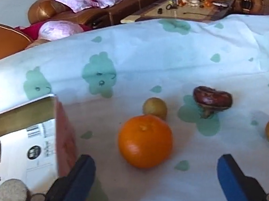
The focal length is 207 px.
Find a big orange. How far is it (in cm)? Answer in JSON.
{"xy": [145, 141], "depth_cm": 16.0}
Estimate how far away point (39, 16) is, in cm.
197.7
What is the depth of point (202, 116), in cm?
21.8
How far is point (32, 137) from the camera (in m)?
0.21
